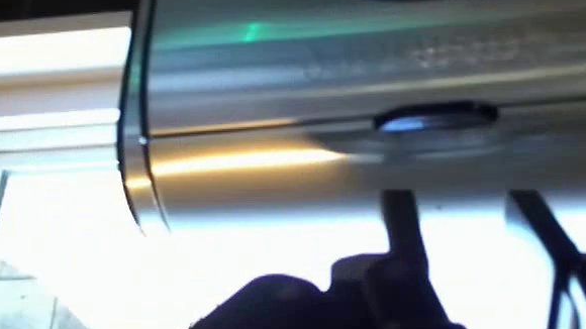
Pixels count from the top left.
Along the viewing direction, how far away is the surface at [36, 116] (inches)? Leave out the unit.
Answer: 24.1
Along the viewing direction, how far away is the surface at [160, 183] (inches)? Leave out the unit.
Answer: 9.1
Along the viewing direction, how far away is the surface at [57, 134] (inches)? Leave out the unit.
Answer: 25.2
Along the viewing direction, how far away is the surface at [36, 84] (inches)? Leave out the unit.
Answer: 24.0
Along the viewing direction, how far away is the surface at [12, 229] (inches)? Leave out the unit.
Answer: 25.6
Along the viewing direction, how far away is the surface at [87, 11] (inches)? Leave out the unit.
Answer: 24.0
